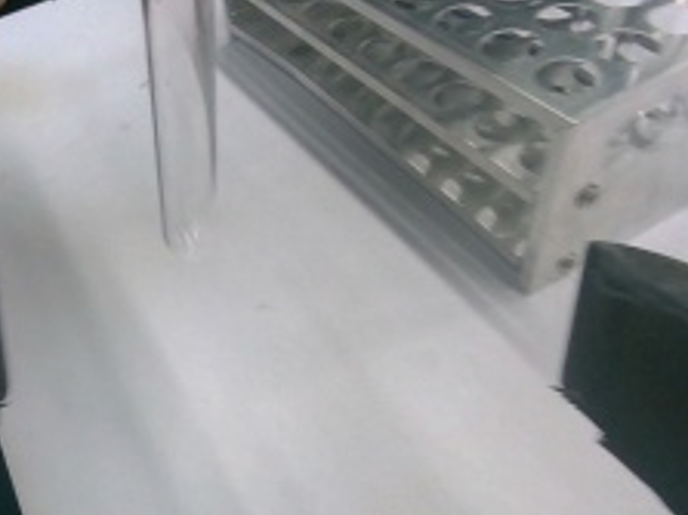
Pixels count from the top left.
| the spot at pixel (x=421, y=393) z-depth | 22.5 centimeters |
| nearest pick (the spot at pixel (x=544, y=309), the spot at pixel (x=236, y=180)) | the spot at pixel (x=544, y=309) |
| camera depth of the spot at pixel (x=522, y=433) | 21.4 centimeters |
